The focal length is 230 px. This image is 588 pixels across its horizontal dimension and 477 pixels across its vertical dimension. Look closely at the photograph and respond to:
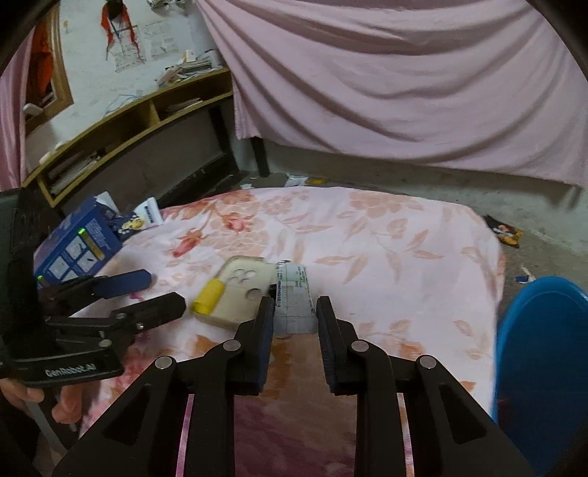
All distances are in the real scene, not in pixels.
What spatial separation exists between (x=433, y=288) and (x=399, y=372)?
9.8cm

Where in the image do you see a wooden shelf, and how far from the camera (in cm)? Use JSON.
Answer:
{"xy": [121, 121], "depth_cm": 65.7}

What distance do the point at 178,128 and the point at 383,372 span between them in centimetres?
138.5

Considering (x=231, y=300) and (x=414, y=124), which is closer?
(x=231, y=300)

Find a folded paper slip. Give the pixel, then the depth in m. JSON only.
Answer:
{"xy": [294, 301], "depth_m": 0.126}

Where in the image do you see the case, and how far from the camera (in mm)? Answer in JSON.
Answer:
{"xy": [239, 290], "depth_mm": 175}

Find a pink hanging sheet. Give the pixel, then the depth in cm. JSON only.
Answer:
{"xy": [404, 73], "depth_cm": 55.9}

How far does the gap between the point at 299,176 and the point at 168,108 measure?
31.27 inches

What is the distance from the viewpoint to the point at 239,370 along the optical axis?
0.227 feet

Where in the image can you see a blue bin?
[540, 338]

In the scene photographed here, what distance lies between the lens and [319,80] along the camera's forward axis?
715 mm

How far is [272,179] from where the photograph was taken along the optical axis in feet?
4.20

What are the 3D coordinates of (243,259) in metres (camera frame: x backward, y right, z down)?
(-0.206, -0.044, 0.014)

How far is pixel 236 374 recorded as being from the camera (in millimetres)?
67

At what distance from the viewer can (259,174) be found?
53.07 inches

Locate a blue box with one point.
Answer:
[79, 242]

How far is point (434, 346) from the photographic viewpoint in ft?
0.35

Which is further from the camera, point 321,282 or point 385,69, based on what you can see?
point 385,69

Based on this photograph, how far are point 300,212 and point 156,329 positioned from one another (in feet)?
0.57

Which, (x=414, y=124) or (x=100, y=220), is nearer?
(x=100, y=220)

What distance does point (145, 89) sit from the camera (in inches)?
30.35

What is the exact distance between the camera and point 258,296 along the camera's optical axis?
0.556ft

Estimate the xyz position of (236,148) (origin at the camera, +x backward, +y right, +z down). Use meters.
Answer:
(-1.339, -0.356, -0.621)
